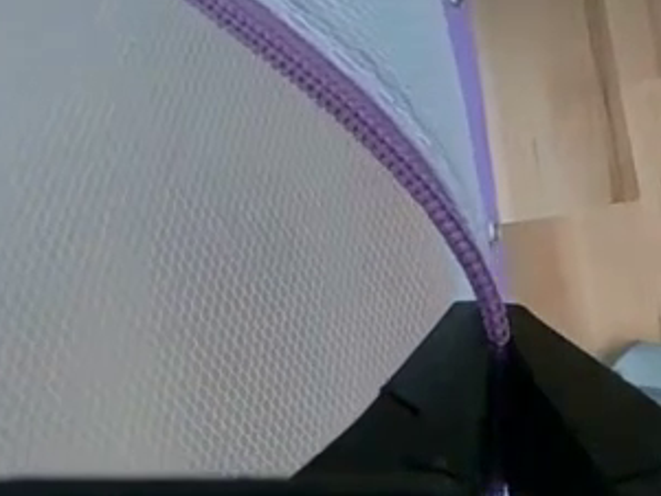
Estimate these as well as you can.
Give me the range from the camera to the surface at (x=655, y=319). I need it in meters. About 0.370 meters from the camera.
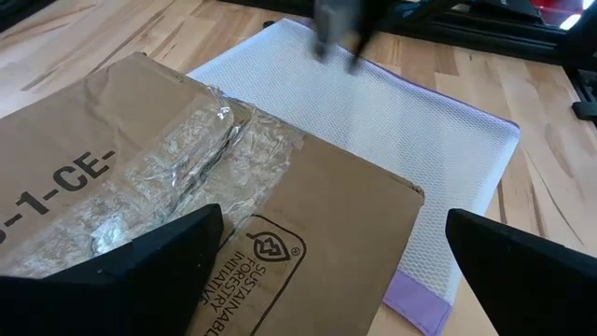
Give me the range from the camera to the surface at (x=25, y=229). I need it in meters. About 0.100 meters from the camera.
